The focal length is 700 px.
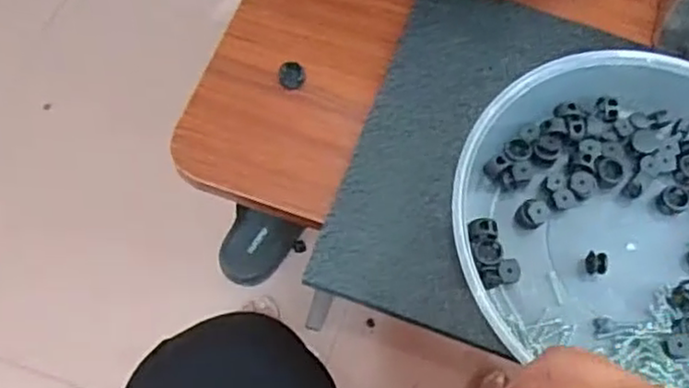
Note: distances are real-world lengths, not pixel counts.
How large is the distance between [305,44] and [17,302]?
797 millimetres

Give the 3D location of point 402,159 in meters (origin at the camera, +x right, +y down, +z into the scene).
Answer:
(0.038, -0.022, 0.452)

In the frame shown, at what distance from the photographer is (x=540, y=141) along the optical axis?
1.471 feet

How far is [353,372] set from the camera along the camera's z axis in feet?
3.031

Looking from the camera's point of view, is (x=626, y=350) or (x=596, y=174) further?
(x=596, y=174)

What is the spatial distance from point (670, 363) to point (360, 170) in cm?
21.3

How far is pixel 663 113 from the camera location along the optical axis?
0.468 meters

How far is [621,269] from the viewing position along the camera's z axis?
420 mm

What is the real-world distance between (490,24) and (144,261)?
3.098 ft

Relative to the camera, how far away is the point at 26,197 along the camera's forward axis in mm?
1182

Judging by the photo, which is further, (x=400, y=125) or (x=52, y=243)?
(x=52, y=243)

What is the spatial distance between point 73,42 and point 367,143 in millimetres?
1068

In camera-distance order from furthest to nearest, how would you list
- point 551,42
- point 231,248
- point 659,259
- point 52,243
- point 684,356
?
point 52,243 → point 231,248 → point 551,42 → point 659,259 → point 684,356

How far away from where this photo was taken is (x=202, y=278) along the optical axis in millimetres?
1331

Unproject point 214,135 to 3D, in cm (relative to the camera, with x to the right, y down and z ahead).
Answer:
(-8.6, -3.8, 46.5)

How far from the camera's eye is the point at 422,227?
1.406 feet

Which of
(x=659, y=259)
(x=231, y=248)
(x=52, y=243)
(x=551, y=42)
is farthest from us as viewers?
(x=52, y=243)

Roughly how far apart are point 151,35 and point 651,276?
121.4cm

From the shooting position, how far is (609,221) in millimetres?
438

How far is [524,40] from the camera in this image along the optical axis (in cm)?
50.4

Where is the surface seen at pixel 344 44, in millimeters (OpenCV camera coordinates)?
(0, -107, 509)

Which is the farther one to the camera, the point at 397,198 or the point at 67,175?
the point at 67,175

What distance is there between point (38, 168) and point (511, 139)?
98.9 cm
